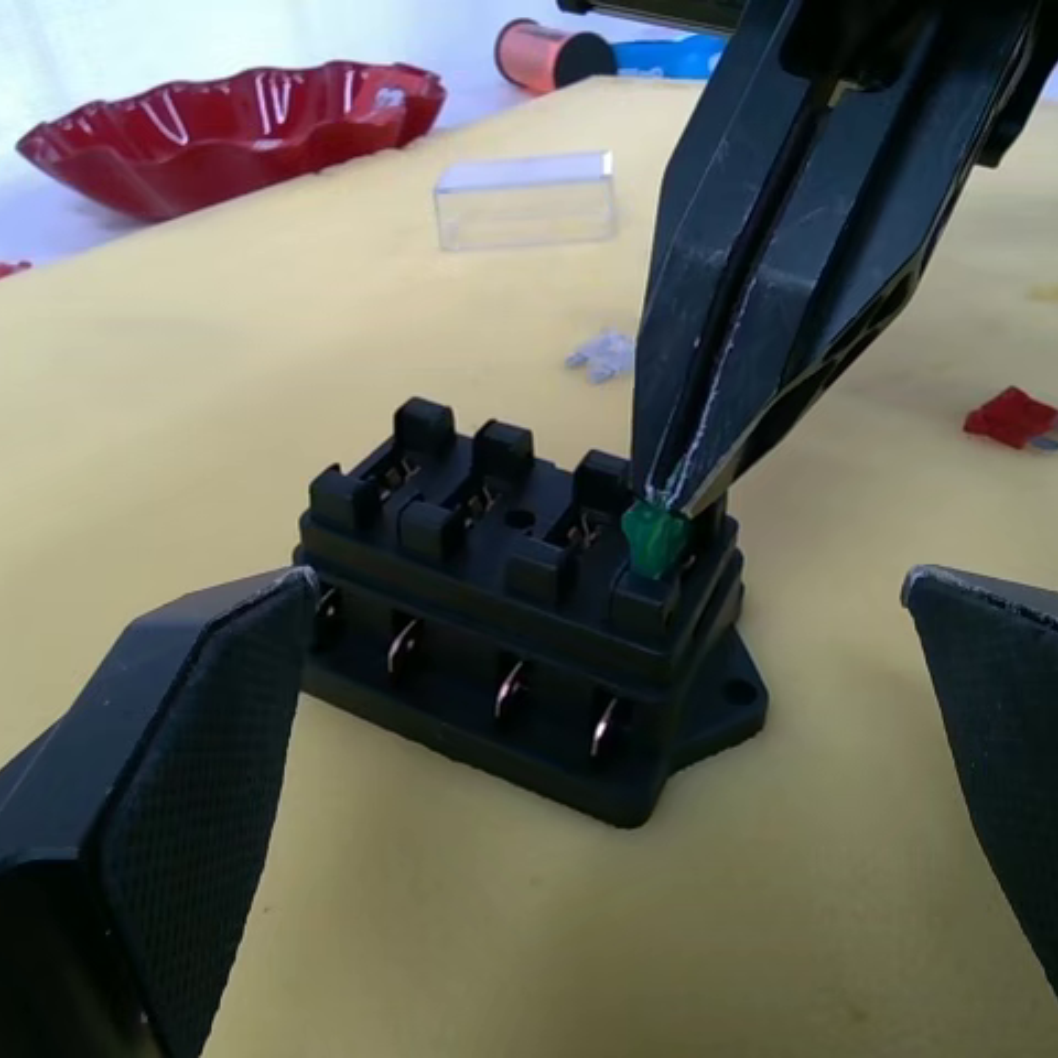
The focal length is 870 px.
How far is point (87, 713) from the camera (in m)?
0.064
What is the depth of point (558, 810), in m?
0.125
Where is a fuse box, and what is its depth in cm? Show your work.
Location: (523, 627)
Opposite edges: (304, 512), (766, 703)
Span in the image = √((766 - 304)² + (703 - 512)²) = 500 px
Real span ≈ 7.9 cm
Distance from the camera = focal length · real span / span in the image = 870 · 7.9 / 500 = 13.7 cm
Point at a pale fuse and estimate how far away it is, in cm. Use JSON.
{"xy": [600, 351], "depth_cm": 24.7}
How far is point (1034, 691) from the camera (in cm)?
7.7
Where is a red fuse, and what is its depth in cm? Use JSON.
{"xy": [1015, 417], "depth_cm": 19.7}
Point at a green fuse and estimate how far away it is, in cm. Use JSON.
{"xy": [653, 538], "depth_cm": 11.9}
